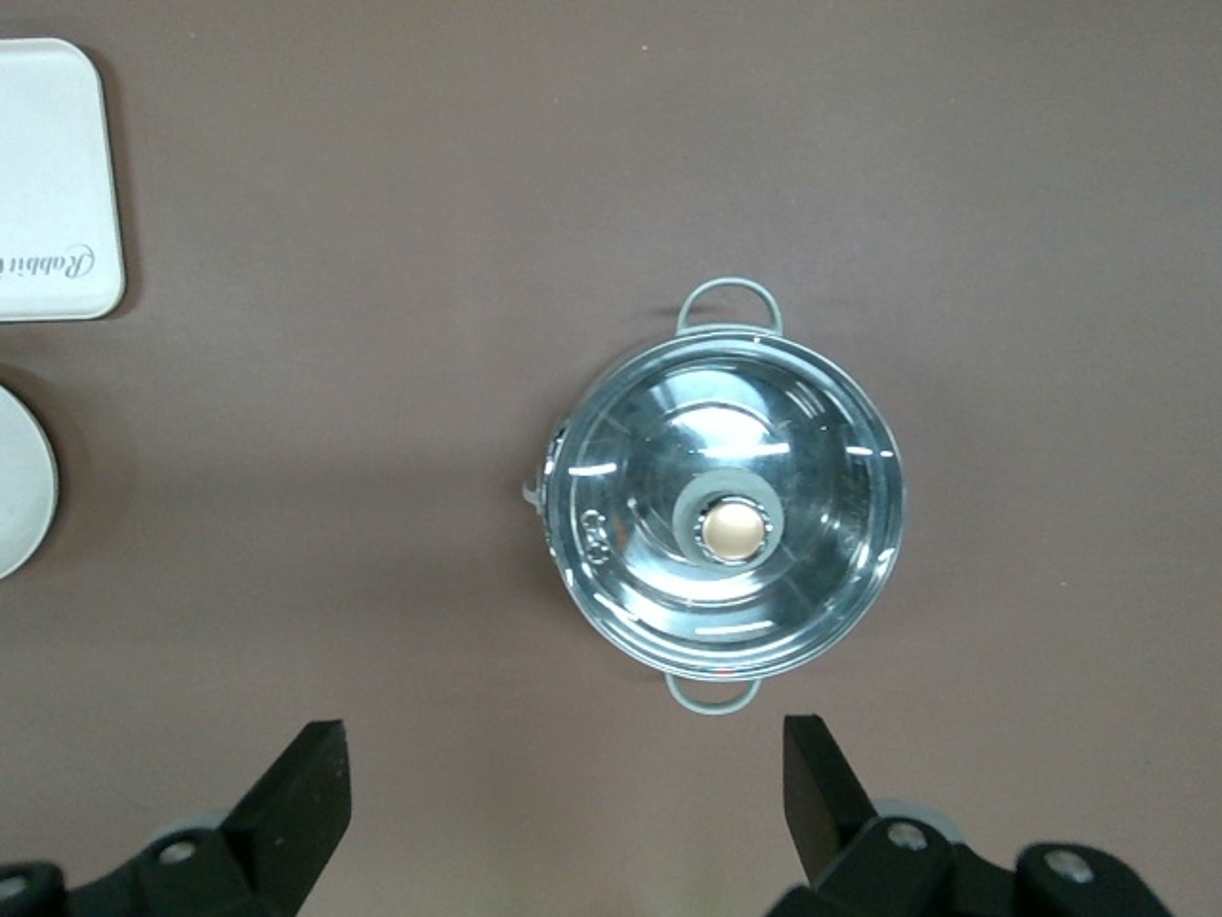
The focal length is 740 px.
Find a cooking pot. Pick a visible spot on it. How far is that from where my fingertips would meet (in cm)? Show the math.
Where the fingertips would meet: pixel (567, 730), depth ~ 16.4 cm
Cooking pot: pixel (718, 491), depth ~ 45.8 cm
Forward = object depth - fingertip depth = 45.8 - 16.4 = 29.4 cm
Right of the fingertips ~ 7.5 cm
Down from the fingertips ~ -4.1 cm
Distance = sqrt(forward**2 + right**2 + down**2) = sqrt(29.4**2 + 7.5**2 + (-4.1)**2) = 30.6 cm
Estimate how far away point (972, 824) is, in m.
0.67
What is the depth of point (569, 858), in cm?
68.6
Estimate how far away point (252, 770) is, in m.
0.68
